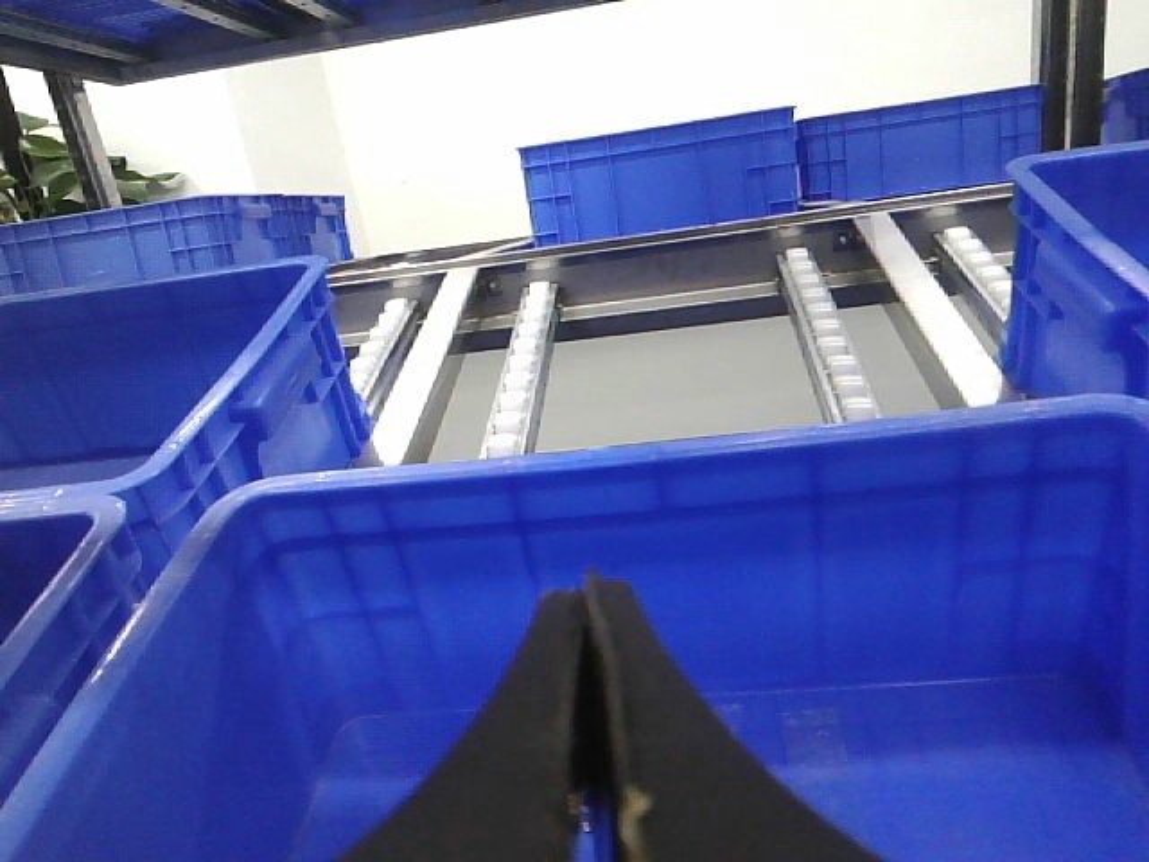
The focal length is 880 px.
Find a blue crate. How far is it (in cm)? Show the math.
Pixel: (727, 169)
Opposite edges: (528, 199), (795, 158)
Span in pixels = sqrt((795 - 528)**2 + (199 - 158)**2) = 270 px
Physical span ~ 42.2 cm
Distance = focal length * physical span / span in pixels = 880 * 42.2 / 270 = 137.5 cm
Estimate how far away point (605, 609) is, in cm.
10.6
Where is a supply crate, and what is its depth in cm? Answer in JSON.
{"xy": [185, 234], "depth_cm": 148.1}
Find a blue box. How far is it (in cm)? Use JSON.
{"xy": [956, 142], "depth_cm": 164.4}
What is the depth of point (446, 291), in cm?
103.4
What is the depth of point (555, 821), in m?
0.066
